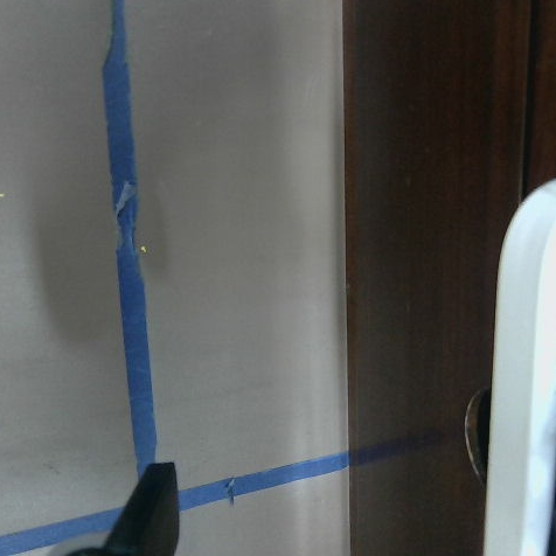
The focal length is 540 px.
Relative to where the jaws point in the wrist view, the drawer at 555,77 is 11.2 cm up.
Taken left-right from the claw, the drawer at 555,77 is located 5.6 cm to the right.
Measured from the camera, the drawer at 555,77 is 14.3 cm away.
